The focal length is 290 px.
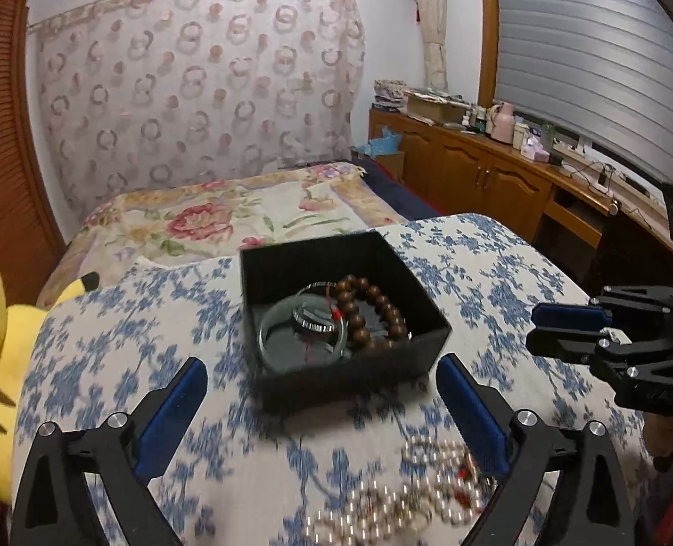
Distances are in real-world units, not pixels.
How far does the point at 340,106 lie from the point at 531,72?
140.1 cm

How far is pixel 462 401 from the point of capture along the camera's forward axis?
0.088 meters

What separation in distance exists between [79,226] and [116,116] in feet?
2.817

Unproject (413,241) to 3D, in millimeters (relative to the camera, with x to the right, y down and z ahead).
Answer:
(101, -41, 371)

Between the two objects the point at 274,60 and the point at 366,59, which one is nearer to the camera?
the point at 274,60

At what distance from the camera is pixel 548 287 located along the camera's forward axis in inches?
12.17

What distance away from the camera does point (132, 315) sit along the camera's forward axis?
0.796 feet

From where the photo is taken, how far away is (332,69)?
1707 mm

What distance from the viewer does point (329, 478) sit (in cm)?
15.0

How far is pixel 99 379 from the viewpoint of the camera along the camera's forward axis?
17.9 centimetres

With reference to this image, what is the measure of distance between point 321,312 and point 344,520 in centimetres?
15.8

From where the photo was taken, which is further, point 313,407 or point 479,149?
point 479,149

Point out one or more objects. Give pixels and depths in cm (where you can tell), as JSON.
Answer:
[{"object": "wooden bead bracelet", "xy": [370, 310]}, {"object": "black box", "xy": [347, 372], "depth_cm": 16.8}, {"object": "silver bangle", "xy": [318, 322]}, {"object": "green bangle", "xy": [271, 334]}, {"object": "pearl necklace", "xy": [398, 503]}]

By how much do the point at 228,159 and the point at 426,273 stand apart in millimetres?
1906

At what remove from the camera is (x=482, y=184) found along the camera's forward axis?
1.363 meters

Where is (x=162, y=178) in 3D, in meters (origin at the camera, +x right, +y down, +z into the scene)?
(-1.189, -0.659, 1.660)

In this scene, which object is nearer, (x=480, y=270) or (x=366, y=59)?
(x=480, y=270)

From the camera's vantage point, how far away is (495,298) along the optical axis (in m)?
0.290
